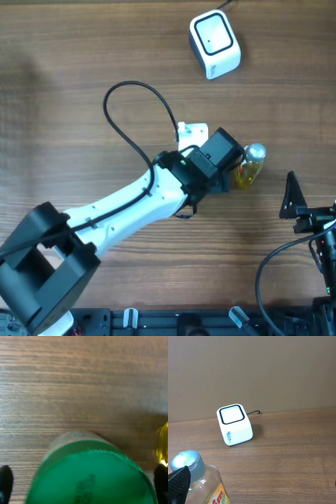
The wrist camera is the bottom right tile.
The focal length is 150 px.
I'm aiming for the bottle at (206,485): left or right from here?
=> Left, that's it.
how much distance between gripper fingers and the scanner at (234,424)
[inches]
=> 14.4 in from the fingertips.
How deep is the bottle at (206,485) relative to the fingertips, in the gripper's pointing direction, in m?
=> 0.052 m more.
